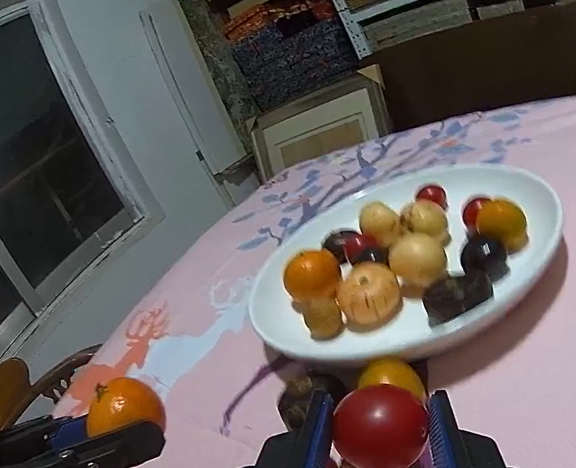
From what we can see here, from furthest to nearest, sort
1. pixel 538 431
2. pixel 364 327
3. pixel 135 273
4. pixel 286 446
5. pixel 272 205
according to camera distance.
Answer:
1. pixel 135 273
2. pixel 272 205
3. pixel 364 327
4. pixel 538 431
5. pixel 286 446

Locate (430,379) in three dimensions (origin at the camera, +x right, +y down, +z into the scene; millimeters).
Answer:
(81, 84, 214)

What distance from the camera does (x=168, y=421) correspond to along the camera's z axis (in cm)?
30.5

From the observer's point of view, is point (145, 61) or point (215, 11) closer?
point (145, 61)

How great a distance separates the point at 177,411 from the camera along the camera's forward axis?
0.31 metres

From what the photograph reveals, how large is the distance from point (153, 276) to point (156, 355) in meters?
1.15

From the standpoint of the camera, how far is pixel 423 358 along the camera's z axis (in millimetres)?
228

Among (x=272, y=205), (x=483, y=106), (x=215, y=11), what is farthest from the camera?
(x=215, y=11)

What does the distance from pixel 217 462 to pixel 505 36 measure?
1.35m

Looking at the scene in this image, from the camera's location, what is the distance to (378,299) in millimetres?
258

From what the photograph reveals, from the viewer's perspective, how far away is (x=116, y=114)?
143.8 cm

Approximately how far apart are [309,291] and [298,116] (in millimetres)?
1388

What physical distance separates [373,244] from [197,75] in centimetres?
160.3

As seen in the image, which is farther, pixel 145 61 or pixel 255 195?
pixel 145 61

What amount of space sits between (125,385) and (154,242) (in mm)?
1411

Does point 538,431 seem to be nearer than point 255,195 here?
Yes

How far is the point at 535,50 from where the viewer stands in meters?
1.02

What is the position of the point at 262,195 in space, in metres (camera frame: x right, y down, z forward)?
(-0.048, -0.070, 0.745)

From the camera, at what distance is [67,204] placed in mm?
1380

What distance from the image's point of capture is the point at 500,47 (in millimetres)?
1088

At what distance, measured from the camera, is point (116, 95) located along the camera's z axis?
4.721 feet

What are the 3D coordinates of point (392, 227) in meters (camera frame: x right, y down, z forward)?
(0.087, -0.006, 0.335)

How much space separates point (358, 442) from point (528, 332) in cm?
15.3
